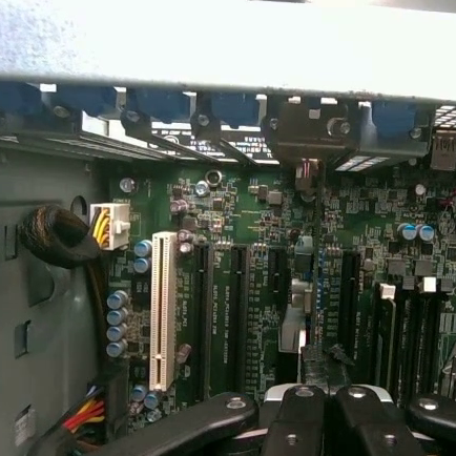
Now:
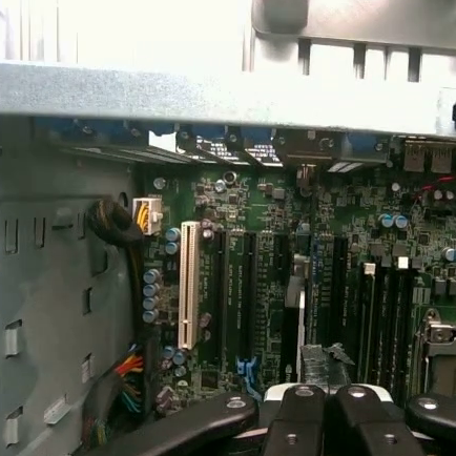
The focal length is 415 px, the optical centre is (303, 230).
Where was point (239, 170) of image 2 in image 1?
[225, 169]
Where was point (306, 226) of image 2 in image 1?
[308, 240]
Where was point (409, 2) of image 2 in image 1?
out of view
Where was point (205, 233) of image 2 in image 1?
[183, 247]
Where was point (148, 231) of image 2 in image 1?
[110, 245]
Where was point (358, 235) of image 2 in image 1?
[373, 249]
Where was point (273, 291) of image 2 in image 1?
[268, 318]
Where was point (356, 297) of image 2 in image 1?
[370, 326]
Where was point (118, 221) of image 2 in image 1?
[65, 234]
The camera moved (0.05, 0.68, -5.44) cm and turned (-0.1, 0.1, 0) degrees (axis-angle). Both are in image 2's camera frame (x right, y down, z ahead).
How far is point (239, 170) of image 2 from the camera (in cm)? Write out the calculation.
Match in image 1: (225, 169)
Lens distortion: small
Corrected for the turn = (225, 169) rotated by (0.1, -0.1, 0) degrees = (224, 168)
Shift in x = 224 - 239 = -15 px
Pixels from centre = 224 - 303 = -79 px
Depth = (focal length · move right - pixels from centre · move ahead) / shift = (415 · 0.05 - (-79) · (-5.44)) / (-15) = (20.75 - 429.76) / (-15) = -409.01 / (-15) = 27.3 cm
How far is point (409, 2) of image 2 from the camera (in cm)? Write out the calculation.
Match in image 1: out of view, so can't triangulate
Depth ≈ 28.7 cm
